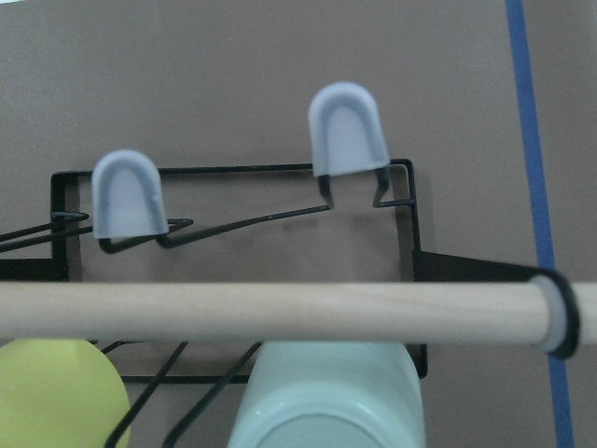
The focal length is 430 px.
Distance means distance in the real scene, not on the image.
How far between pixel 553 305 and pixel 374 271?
177mm

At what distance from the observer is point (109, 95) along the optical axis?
0.946 ft

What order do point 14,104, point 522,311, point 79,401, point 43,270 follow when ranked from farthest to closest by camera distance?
1. point 14,104
2. point 43,270
3. point 79,401
4. point 522,311

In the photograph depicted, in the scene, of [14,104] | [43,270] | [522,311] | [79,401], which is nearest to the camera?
[522,311]

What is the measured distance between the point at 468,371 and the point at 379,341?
20.0cm

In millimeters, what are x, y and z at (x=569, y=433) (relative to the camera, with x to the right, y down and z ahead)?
(166, 127, 263)

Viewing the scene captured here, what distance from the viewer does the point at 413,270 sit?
0.269 metres

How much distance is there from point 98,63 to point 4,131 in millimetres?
79

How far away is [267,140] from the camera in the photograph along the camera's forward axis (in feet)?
0.921

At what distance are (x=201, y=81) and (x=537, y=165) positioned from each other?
22.1 cm

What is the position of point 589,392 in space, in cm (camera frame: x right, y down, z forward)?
(17.8, 10.2, 26.3)

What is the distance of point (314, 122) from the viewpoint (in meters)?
0.121

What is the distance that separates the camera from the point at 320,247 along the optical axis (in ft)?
0.900

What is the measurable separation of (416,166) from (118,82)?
0.203 m

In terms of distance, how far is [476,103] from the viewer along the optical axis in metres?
0.273

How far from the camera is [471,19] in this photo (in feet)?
0.904

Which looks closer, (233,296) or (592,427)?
(233,296)

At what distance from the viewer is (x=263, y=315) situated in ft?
0.325

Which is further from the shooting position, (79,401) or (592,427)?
(592,427)

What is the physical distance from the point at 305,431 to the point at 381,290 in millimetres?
49

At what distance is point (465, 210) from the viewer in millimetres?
271

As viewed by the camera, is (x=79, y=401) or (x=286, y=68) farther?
(x=286, y=68)

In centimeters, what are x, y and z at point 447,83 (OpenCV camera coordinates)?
(9.4, -9.0, 27.5)
